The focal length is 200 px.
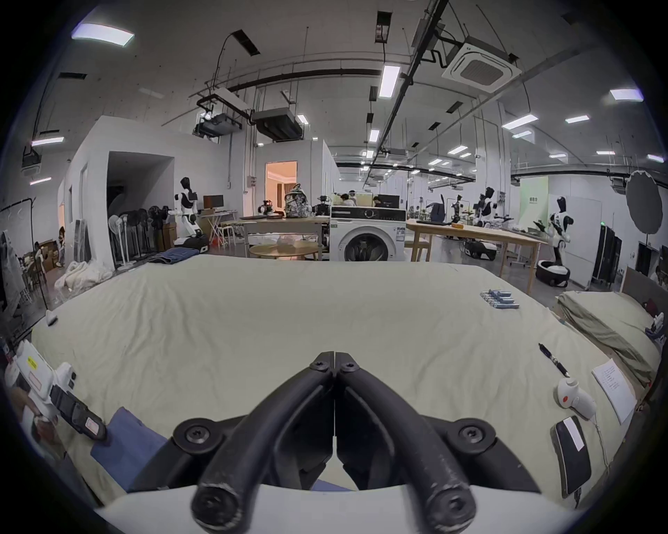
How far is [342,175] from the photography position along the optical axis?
7.79m

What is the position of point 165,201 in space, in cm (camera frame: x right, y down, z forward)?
(-433.3, -169.1, 370.5)

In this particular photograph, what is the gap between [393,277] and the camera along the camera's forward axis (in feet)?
2.62

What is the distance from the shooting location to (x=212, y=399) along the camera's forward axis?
0.24 metres

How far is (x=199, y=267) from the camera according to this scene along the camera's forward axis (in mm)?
841

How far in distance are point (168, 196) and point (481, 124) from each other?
9.58 metres

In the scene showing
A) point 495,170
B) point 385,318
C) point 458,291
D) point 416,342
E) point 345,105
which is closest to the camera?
point 416,342

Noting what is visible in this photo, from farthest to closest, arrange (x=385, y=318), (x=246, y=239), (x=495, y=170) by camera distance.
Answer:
(x=495, y=170) → (x=246, y=239) → (x=385, y=318)

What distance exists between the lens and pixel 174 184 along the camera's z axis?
3.60 meters

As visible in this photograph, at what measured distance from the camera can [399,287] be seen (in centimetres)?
70.4

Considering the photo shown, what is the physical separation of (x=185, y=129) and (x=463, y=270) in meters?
7.17

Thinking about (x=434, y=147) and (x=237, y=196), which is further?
(x=434, y=147)

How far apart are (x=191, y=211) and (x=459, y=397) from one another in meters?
4.45

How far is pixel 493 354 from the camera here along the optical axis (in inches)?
12.84

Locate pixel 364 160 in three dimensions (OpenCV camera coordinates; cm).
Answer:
(130.3, -459.1, 770.8)

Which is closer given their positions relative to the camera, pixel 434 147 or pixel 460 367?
pixel 460 367

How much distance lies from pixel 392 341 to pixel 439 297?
0.32m

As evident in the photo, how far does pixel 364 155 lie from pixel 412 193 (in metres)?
2.64

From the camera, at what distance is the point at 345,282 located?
0.76 meters

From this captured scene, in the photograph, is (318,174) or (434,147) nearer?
(318,174)

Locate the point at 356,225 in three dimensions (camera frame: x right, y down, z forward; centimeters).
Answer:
(17.5, -31.5, 148.4)

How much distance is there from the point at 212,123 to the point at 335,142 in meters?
5.25

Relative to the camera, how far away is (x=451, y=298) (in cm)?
60.8
